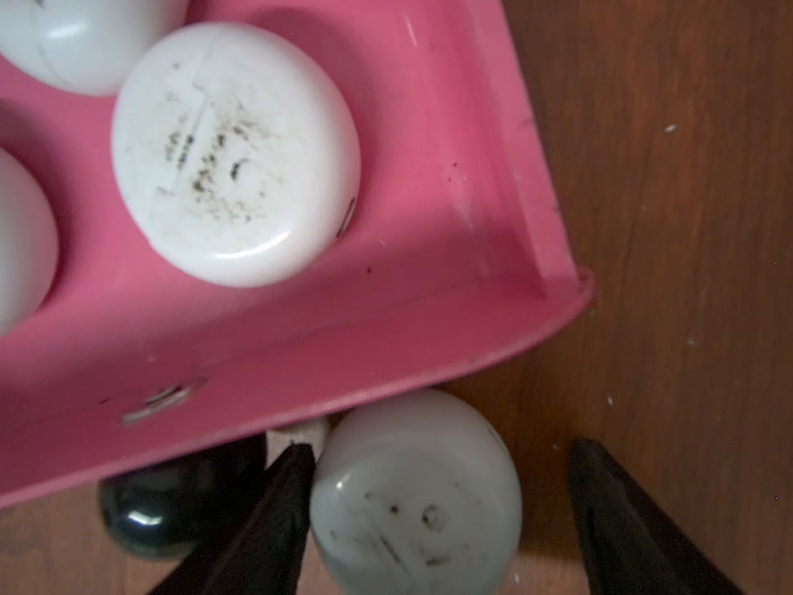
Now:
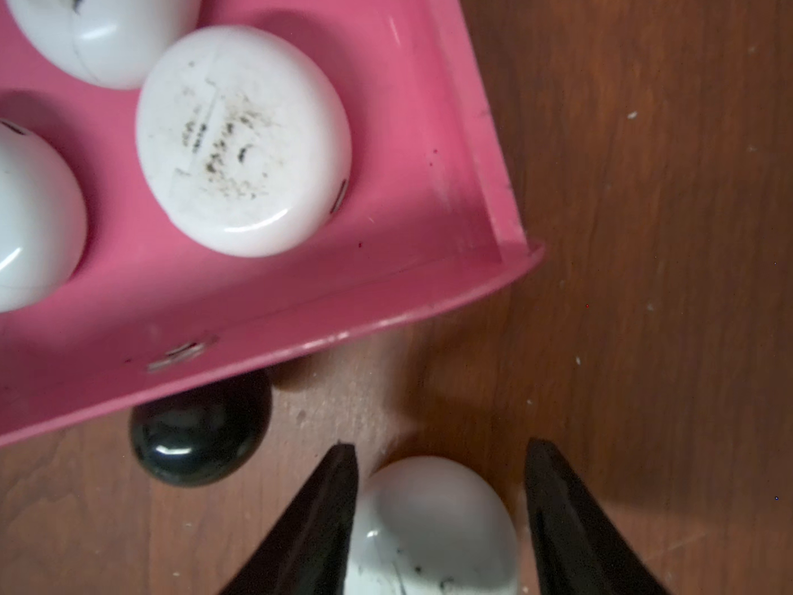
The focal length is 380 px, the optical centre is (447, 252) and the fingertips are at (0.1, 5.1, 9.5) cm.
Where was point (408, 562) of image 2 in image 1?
out of view
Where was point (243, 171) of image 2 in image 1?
[236, 190]
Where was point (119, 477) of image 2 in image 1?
[90, 530]
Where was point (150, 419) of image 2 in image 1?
[123, 482]
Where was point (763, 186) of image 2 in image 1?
out of view
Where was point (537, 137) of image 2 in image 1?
[565, 151]
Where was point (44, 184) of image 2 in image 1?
[7, 205]
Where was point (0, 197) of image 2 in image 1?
out of view
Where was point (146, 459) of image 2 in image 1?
[116, 527]
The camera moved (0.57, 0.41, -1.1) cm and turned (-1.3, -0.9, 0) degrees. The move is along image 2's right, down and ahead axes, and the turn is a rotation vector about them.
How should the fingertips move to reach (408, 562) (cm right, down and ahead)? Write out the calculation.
In image 1: out of view, so can't triangulate
Estimated depth ≈ 8.5 cm
Right of the camera ≈ -0.9 cm
Down from the camera ≈ 6.5 cm
From the fingertips = (right, down, depth) − fingertips = (-0.9, 6.5, 8.5) − (0.1, 5.1, 9.5) = (-1.0, 1.4, -1.0) cm
Between the fingers? yes
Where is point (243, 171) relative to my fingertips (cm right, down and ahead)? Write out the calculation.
In image 1: (236, 190)
Lens distortion: small, but non-square pixels can throw off triangulation
Estimated depth ≈ 8.3 cm
Right of the camera ≈ -4.5 cm
Down from the camera ≈ -1.6 cm
From the fingertips = (right, down, depth) − fingertips = (-4.5, -1.6, 8.3) − (0.1, 5.1, 9.5) = (-4.6, -6.7, -1.2) cm
Between the fingers? no
